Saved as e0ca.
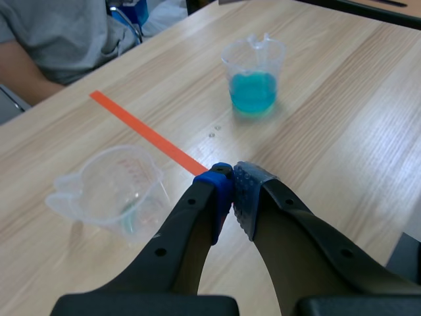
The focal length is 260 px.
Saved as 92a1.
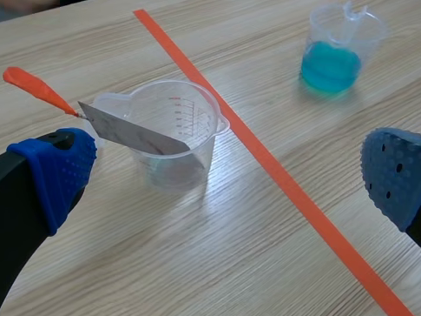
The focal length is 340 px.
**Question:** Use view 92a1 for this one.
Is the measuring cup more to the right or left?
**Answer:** right

